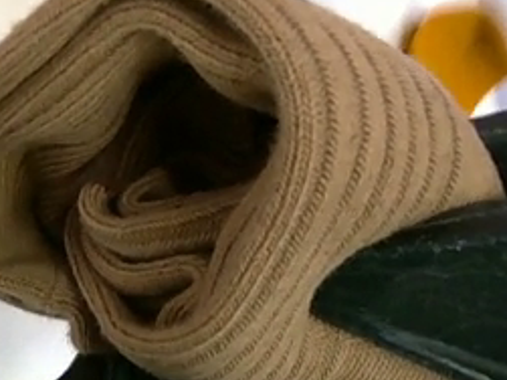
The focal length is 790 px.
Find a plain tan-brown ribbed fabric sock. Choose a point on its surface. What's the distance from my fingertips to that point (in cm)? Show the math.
Where the fingertips would meet: at (149, 331), depth ~ 14.9 cm
Plain tan-brown ribbed fabric sock: at (180, 142), depth ~ 12.5 cm
Forward = object depth - fingertip depth = 12.5 - 14.9 = -2.4 cm
Right of the fingertips ~ 0.6 cm
Down from the fingertips ~ -3.3 cm
Distance = sqrt(forward**2 + right**2 + down**2) = sqrt((-2.4)**2 + 0.6**2 + (-3.3)**2) = 4.1 cm
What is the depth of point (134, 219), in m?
0.112
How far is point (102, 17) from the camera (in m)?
0.102
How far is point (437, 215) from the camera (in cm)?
10.5
